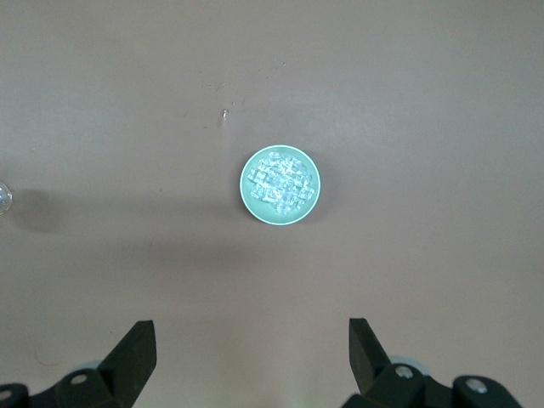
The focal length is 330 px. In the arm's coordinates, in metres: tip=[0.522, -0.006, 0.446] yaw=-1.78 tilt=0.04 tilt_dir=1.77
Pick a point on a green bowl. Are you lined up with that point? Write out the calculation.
Green bowl: pixel (263, 212)
Where the gripper would land: (273, 207)
Gap right in the image ≈ -0.016 m
Gap up in the image ≈ -0.006 m
Image right, in the arm's axes = (cos(yaw), sin(yaw)) = (cos(-1.78), sin(-1.78)) = (-0.208, -0.978)
Image up, in the arm's axes = (-sin(yaw), cos(yaw)) = (0.978, -0.208)
Move = gap right × image right + gap up × image up = -0.016 × (-0.208, -0.978) + (-0.006) × (0.978, -0.208) = (-0.003, 0.017) m
New position = tip + move = (0.522, -0.006) + (-0.003, 0.017) = (0.519, 0.011) m
Length of the move = √((-0.003)² + 0.017²) = 0.017 m
Lined up (within 0.02 m)? 0.017 < 0.02, so yes
